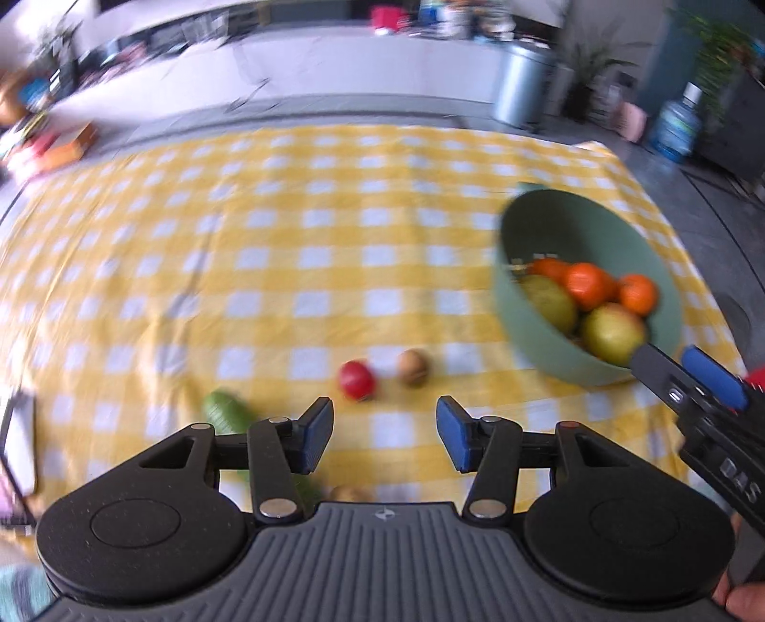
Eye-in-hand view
Does the part of the green bowl at x=536, y=344 fall inside the left half of the frame?

no

Were the green bowl at x=536, y=344 exchanged with an item placed at the very middle of the picture, in which direction, right or left, would the green bowl at x=536, y=344 be carried?

left

